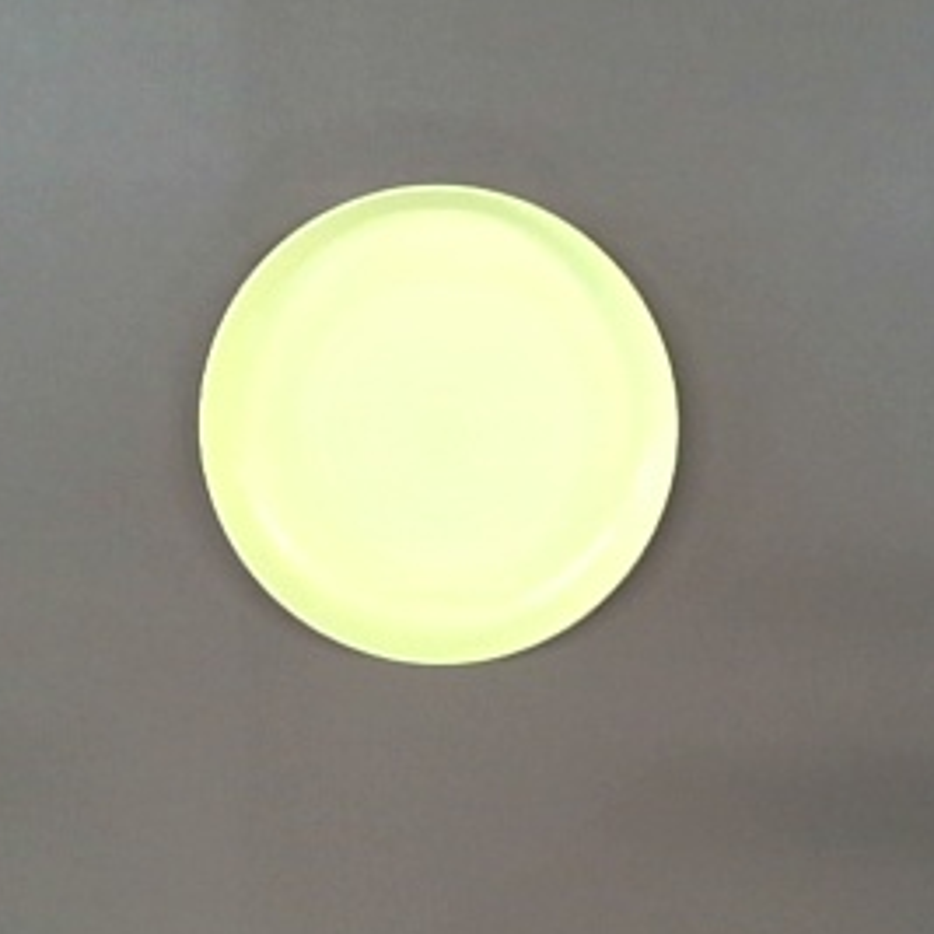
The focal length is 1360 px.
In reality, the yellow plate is 18.5 cm wide.
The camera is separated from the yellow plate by 53.3 cm.
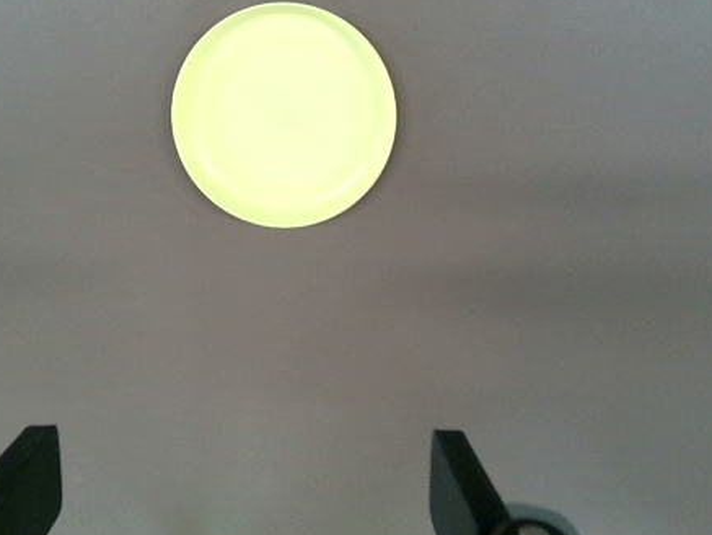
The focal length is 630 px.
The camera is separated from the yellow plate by 52.8 cm.
